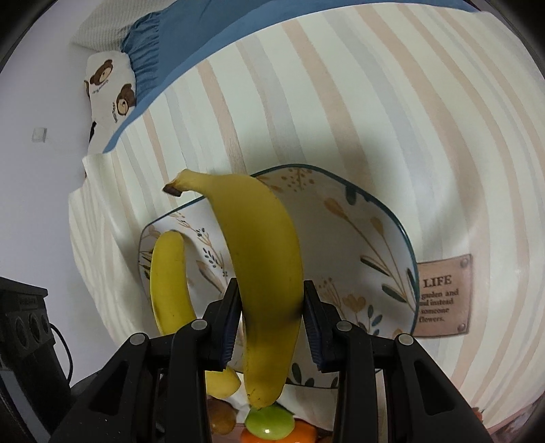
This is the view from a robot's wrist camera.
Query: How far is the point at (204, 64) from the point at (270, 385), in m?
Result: 0.254 meters.
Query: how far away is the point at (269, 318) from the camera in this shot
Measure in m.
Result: 0.096 meters.
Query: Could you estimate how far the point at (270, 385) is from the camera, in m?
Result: 0.105 meters.
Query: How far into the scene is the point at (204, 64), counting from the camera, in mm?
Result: 137 millimeters.
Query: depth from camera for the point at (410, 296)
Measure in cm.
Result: 10.1 centimeters.
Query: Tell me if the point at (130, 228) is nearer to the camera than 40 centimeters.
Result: Yes.
